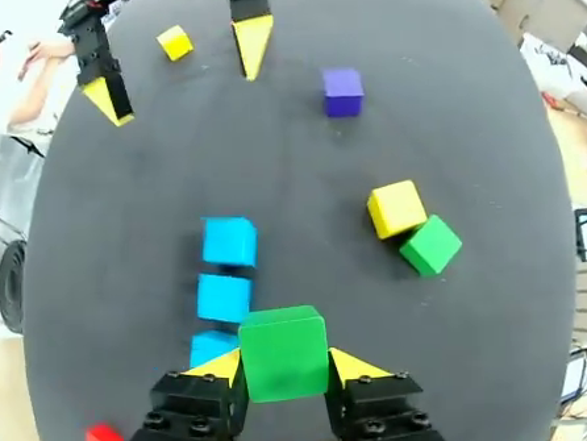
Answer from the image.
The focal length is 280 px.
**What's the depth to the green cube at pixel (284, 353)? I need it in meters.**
0.090m

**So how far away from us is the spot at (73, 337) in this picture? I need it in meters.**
0.214m

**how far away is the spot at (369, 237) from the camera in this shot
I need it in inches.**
8.2in

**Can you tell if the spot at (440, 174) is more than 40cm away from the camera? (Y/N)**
N

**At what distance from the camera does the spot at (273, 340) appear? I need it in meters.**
0.091m

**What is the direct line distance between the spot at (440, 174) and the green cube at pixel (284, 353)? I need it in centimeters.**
19.9cm

